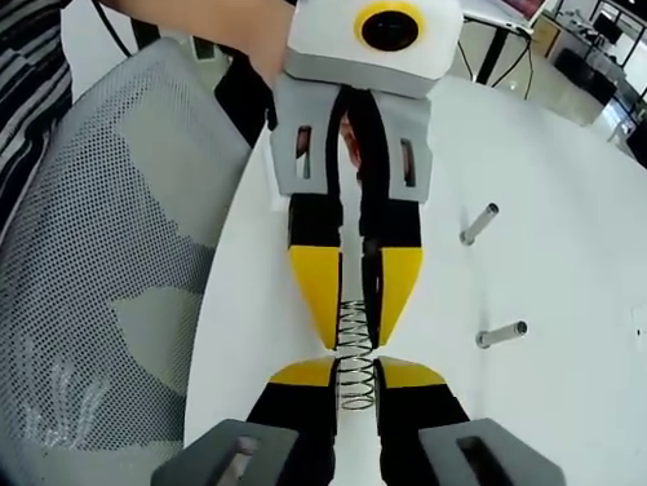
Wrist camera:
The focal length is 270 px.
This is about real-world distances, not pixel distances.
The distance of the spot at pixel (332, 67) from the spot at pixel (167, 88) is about 8 inches.
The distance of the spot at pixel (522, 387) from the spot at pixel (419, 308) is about 6 inches.
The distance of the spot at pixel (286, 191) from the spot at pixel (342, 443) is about 7 inches.
